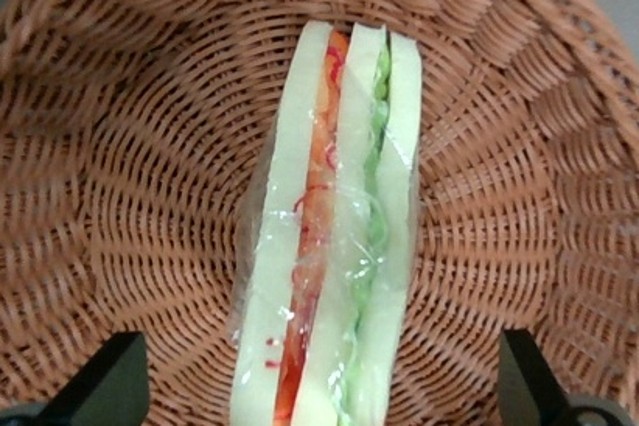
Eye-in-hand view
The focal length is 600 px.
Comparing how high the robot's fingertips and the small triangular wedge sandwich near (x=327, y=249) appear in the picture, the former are lower.
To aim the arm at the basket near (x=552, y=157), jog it 3.1 in to the right and 1.2 in up.
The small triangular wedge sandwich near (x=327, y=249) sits 7.7 in from the camera.
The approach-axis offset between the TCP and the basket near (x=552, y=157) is 4.2 in.
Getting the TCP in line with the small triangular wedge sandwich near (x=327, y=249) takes 0.4 in to the left and 0.6 in up.
